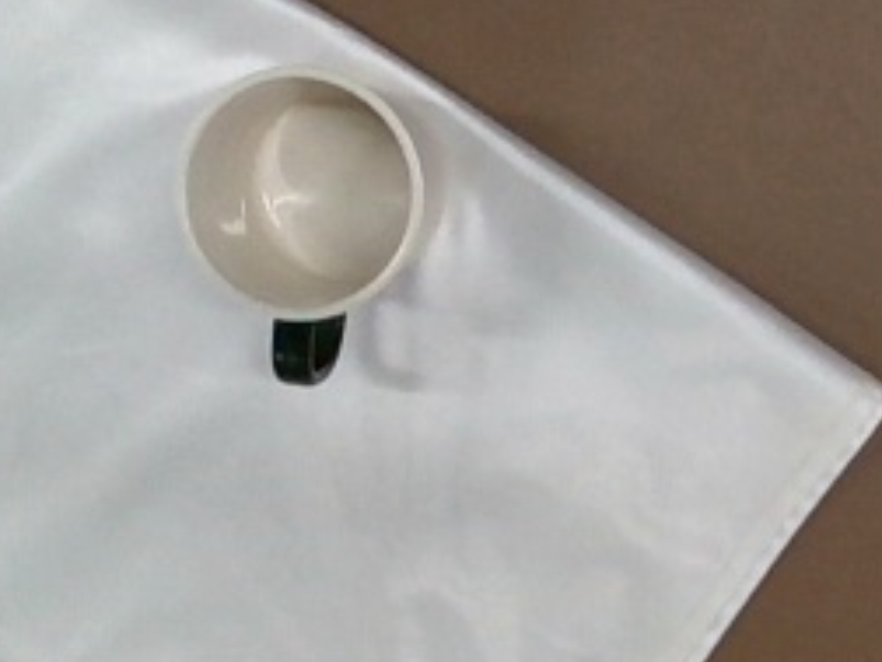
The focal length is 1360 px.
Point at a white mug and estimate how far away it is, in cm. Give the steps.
Location: (299, 187)
Endpoints: (237, 85), (369, 295)
Size in the image = √((369 - 237)² + (295 - 85)²) = 248 px
Real size ≈ 10.5 cm
Depth = focal length × real size / size in the image = 1360 × 10.5 / 248 = 57.6 cm
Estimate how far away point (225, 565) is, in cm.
60.4
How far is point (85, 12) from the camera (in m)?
0.59
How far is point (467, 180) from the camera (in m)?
0.59
